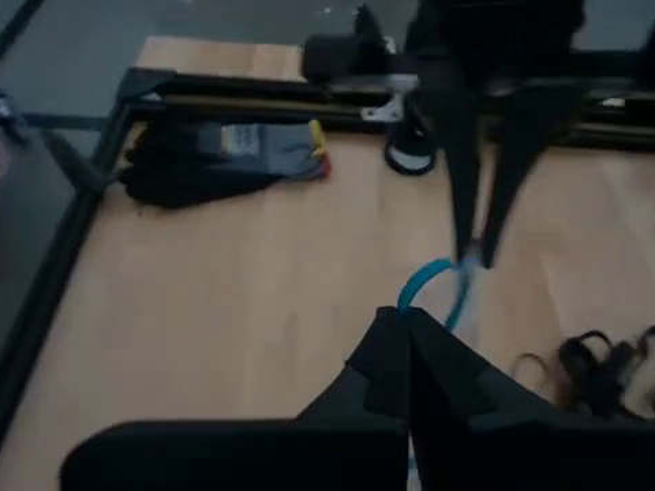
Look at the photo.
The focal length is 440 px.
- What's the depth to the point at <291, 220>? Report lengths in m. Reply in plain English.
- The depth at the point at <291, 220> is 0.482m.
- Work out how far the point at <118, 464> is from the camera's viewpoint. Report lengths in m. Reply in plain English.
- The distance between the lens and the point at <118, 464> is 0.037m.
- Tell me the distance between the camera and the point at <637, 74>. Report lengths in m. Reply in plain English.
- Along the camera's viewing axis, the point at <637, 74> is 0.165m out.
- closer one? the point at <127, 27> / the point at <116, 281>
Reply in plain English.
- For the point at <127, 27> versus the point at <116, 281>, closer to the camera is the point at <116, 281>.
